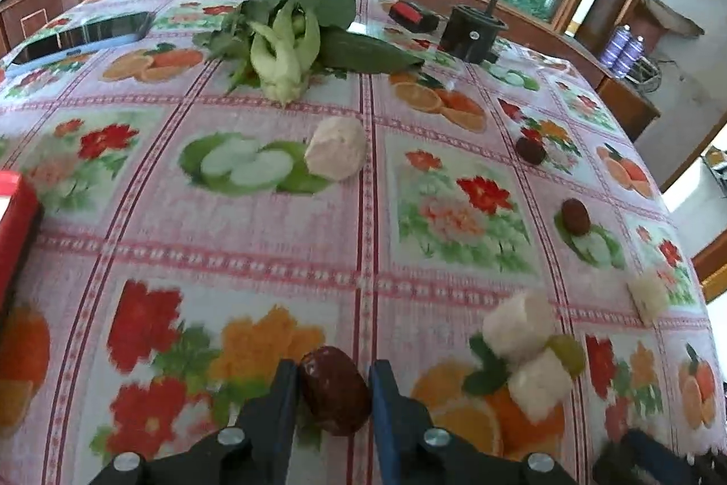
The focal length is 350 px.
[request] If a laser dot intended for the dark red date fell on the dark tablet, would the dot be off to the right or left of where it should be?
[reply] Left
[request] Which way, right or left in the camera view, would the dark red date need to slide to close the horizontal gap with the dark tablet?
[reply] Left
